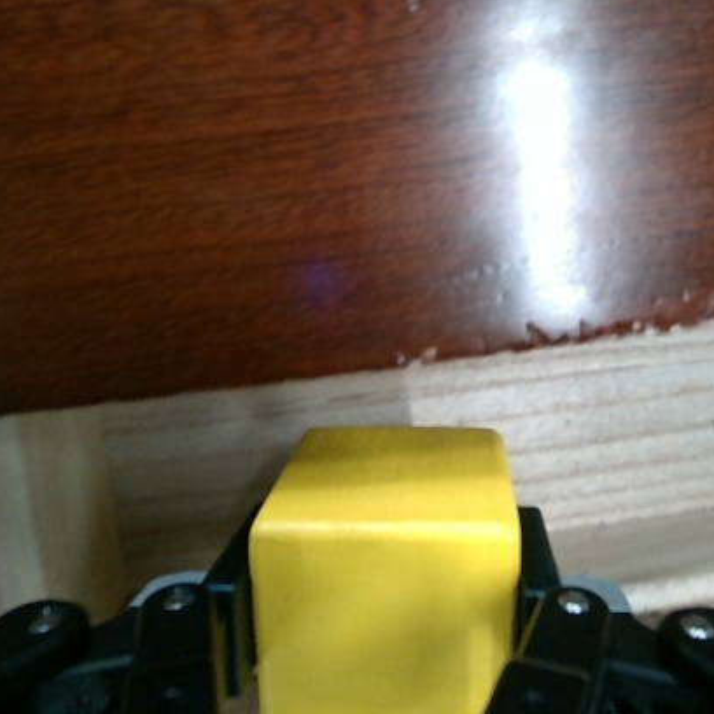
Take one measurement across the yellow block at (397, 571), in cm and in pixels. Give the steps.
Actual size: about 4.8 cm
Endpoints: (252, 571), (518, 571)
Apparent size = 518 - 252 = 266 px
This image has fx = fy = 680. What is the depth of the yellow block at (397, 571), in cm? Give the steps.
Depth = focal length * actual size / apparent size = 680 * 4.8 / 266 = 12.3 cm
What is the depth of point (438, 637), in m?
0.125
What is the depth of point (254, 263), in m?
0.127
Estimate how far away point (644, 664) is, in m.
0.105
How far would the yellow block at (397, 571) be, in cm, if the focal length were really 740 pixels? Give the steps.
Depth = focal length * actual size / apparent size = 740 * 4.8 / 266 = 13.4 cm
